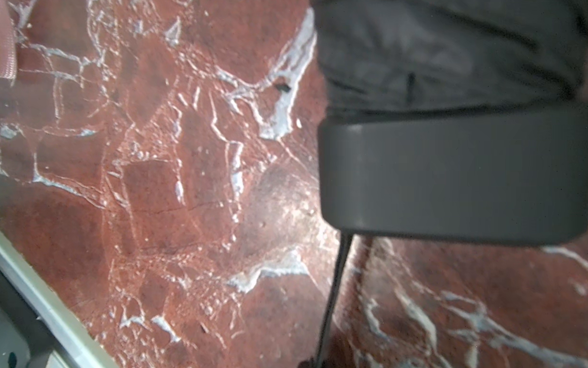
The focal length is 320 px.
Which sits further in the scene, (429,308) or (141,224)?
(141,224)

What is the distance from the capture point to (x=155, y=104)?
125 mm

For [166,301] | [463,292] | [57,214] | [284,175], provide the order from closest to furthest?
1. [463,292]
2. [284,175]
3. [166,301]
4. [57,214]

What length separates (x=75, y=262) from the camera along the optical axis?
0.512 ft

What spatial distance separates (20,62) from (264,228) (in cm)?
14.5

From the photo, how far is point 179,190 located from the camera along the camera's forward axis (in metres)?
0.123

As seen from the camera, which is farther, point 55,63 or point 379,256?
point 55,63

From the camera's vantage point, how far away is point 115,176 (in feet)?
0.455

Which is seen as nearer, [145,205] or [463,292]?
[463,292]

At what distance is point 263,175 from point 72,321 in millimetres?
127

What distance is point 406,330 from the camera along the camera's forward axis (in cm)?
9.0

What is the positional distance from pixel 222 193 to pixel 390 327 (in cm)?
6.8

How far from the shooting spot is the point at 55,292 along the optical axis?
16.5 cm

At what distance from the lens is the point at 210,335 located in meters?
0.123

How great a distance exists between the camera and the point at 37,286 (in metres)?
0.170

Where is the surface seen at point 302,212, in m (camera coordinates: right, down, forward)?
(0.003, 0.008, 0.102)

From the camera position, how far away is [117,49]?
132 millimetres

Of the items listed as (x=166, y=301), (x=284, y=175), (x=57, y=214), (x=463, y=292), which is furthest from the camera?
(x=57, y=214)

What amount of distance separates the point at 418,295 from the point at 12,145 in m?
0.199

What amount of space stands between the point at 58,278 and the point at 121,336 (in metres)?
0.046

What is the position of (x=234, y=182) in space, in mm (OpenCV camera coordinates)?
(-20, 0, 112)

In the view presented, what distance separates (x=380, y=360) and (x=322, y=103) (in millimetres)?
73

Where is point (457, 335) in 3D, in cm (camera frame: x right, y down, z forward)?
(4.5, 3.8, 8.4)
